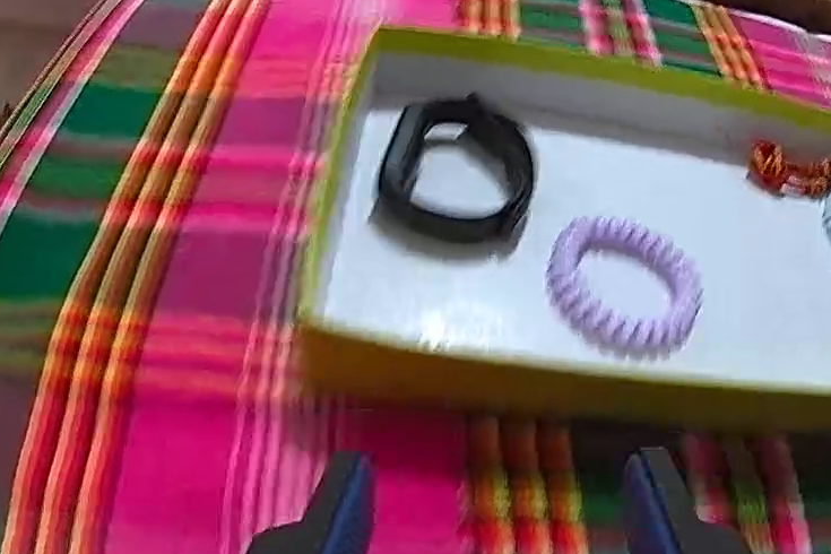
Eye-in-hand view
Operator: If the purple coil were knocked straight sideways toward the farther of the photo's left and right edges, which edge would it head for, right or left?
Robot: Left.
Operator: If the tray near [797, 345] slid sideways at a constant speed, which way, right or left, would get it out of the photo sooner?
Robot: Right.
